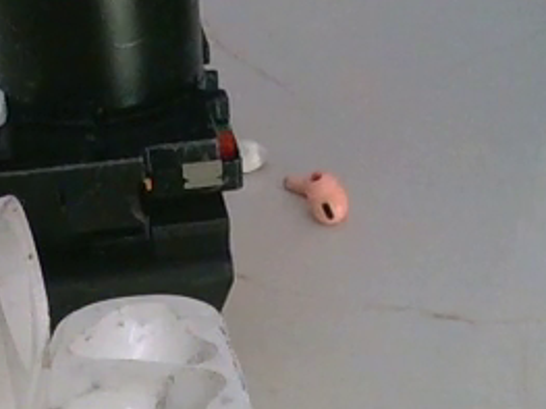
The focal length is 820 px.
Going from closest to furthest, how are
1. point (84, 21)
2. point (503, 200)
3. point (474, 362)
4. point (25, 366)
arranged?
point (25, 366)
point (84, 21)
point (474, 362)
point (503, 200)

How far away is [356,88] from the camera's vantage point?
40.8 centimetres

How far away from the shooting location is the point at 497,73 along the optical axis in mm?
422

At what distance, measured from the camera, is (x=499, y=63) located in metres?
0.430

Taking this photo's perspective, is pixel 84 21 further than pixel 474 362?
No

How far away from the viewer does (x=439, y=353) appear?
29.1 cm

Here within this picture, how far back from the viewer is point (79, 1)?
18.1 cm

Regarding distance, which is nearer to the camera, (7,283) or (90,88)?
(7,283)

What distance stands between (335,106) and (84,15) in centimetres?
22.4

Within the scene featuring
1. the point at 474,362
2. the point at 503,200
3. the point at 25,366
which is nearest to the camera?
the point at 25,366

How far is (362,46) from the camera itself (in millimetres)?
436

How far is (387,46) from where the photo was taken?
0.437 metres

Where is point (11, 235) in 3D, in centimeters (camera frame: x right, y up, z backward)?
(-2.8, -0.3, -8.3)

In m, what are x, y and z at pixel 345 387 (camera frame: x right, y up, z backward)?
(0.023, -0.061, -0.278)

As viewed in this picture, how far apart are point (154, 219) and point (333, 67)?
0.785 ft

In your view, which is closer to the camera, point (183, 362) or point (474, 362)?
point (183, 362)

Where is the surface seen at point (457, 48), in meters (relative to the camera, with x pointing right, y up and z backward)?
(0.093, 0.080, -0.439)

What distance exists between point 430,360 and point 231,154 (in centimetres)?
12.6

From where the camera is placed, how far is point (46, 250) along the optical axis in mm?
201

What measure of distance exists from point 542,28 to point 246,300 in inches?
9.82

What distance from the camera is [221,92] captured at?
20.9 centimetres

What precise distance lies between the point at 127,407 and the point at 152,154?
118 millimetres

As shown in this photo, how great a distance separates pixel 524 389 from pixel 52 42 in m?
0.192
